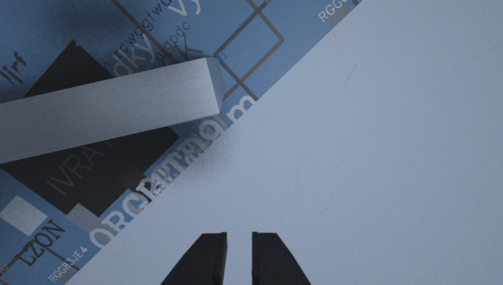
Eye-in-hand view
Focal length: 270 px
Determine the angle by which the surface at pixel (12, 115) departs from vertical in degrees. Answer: 90 degrees
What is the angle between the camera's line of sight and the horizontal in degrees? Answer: 72 degrees
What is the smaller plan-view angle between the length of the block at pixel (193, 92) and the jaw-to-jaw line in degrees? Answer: 11 degrees
